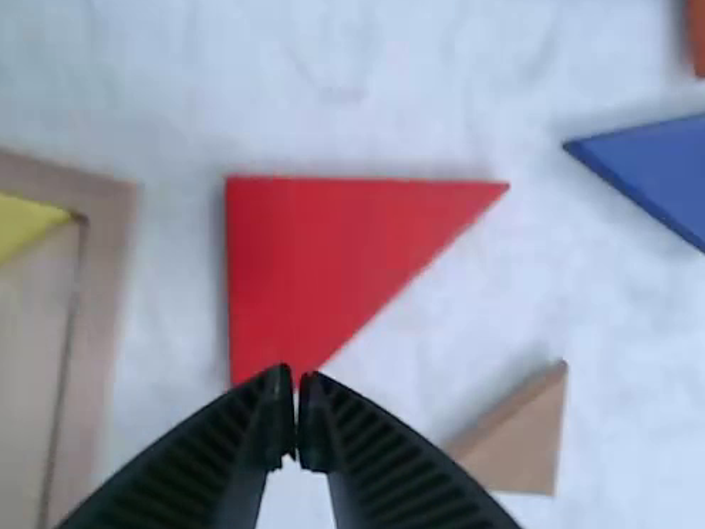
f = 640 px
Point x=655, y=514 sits 7.8 inches from the camera.
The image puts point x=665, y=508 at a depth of 7.8 inches.
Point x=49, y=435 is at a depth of 7.1 inches.
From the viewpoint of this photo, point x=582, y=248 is 7.1 inches away.
